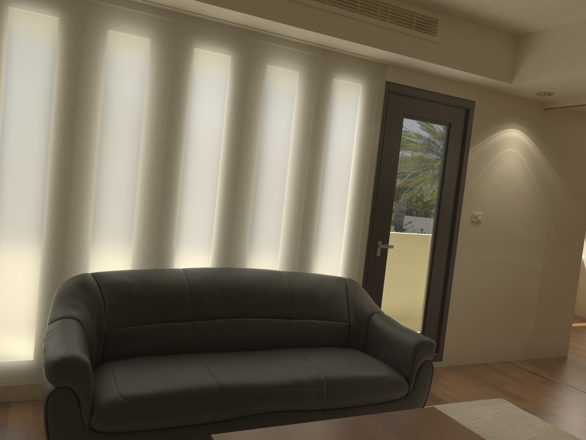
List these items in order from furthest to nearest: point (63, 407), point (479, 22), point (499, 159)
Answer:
point (499, 159), point (479, 22), point (63, 407)

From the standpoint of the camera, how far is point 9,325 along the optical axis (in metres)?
3.12

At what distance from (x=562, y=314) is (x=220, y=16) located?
4.62 meters

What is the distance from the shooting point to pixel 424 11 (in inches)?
153

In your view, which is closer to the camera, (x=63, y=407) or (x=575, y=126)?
(x=63, y=407)

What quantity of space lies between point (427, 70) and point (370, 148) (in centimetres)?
82

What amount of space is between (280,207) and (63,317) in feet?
5.54

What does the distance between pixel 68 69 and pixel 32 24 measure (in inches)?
12.0

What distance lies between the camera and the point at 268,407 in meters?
2.78

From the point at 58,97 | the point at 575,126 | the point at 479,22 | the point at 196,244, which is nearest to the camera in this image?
the point at 58,97

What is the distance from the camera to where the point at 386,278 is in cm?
444

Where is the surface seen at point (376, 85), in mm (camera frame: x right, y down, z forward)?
(678, -1085, 4102)

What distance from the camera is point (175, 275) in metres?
3.24

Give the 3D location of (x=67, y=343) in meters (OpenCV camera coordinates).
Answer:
(-1.11, 0.61, 2.49)

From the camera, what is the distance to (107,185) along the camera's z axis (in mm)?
3287

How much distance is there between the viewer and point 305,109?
12.6 feet

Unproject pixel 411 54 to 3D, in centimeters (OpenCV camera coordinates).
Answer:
(91, -127, 388)

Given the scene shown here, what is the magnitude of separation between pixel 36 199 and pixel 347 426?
7.41 ft

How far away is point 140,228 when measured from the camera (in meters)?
3.40

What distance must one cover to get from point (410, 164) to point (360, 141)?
23.8 inches

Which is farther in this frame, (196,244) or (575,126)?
(575,126)

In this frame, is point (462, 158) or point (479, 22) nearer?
point (479, 22)

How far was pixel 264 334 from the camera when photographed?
339cm
